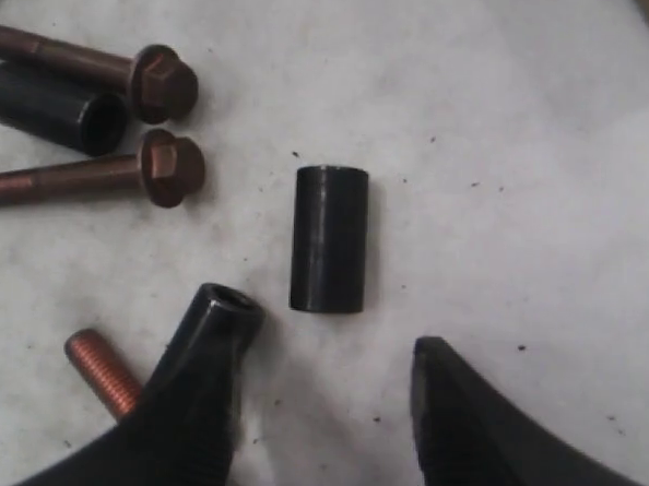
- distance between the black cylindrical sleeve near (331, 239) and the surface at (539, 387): 0.063 m
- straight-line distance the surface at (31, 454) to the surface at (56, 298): 0.048 m
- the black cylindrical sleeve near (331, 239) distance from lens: 0.133 m
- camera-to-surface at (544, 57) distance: 0.136 m
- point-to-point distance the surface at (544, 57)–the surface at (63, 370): 0.163 m
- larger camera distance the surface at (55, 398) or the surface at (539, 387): the surface at (55, 398)
